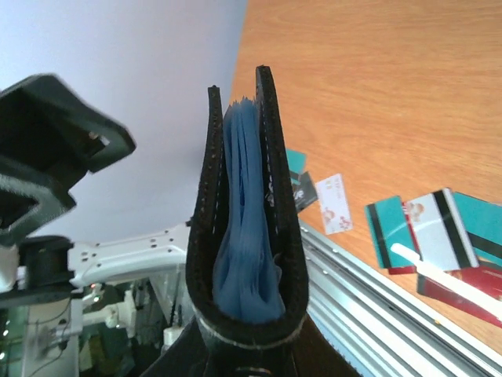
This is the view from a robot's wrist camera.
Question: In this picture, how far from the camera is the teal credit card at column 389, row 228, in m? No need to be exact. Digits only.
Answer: 0.39

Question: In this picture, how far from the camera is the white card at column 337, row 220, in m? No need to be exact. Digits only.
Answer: 0.46

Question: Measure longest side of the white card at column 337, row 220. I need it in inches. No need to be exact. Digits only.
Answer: 3

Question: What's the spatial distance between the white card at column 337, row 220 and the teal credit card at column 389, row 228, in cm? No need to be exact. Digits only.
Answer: 8

